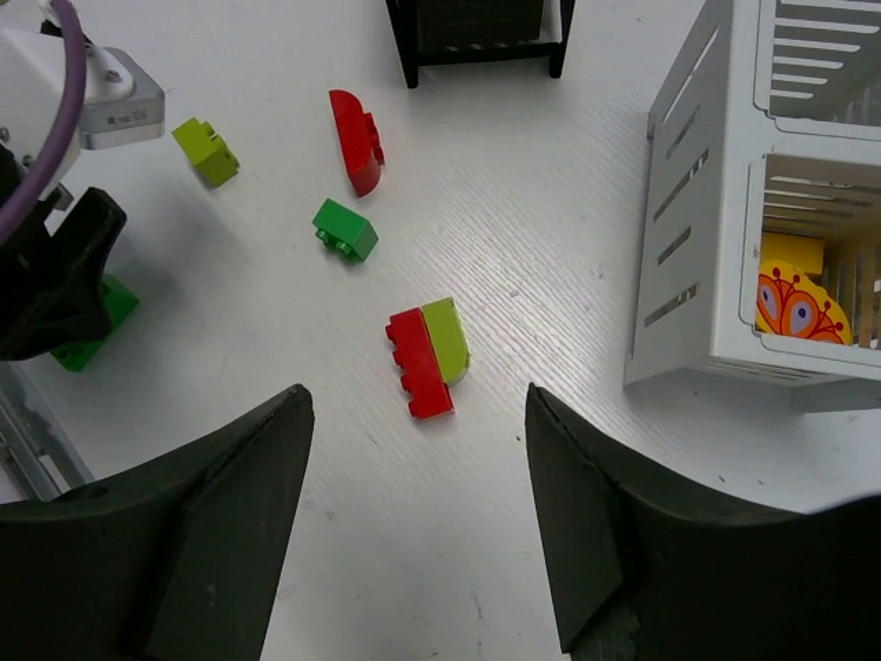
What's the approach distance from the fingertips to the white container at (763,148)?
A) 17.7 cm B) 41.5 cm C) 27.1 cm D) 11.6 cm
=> D
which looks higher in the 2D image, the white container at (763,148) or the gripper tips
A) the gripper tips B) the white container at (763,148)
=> B
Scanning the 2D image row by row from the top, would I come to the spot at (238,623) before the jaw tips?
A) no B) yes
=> A
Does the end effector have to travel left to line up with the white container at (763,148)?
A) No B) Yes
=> A
